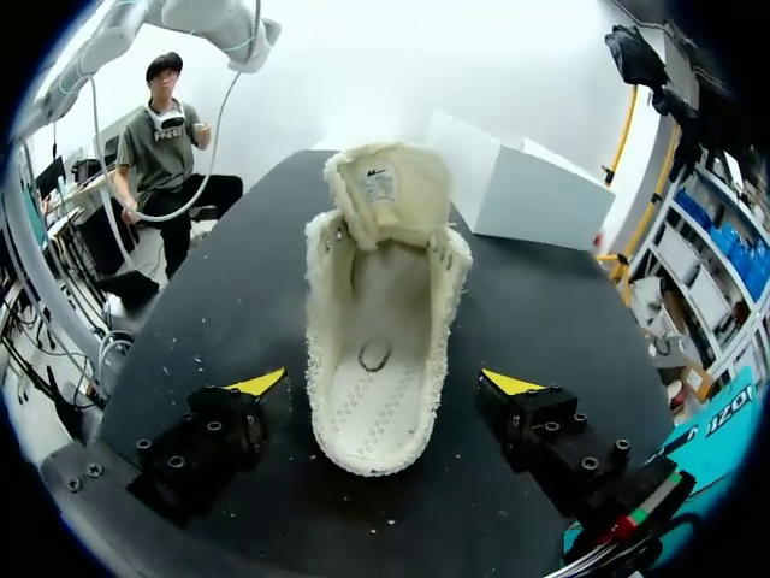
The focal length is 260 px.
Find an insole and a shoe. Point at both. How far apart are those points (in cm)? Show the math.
Insole: pixel (375, 390), depth ~ 16.2 cm
Shoe: pixel (362, 241), depth ~ 17.9 cm
Offset across the image ~ 10.3 cm
Depth offset = 17.9 - 16.2 = 1.7 cm
Straight-line distance = sqrt(offset across the image**2 + depth offset**2) = sqrt(10.3**2 + 1.7**2) = 10.4 cm
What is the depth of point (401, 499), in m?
0.119
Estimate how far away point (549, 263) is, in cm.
33.7
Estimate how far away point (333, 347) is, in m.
0.161
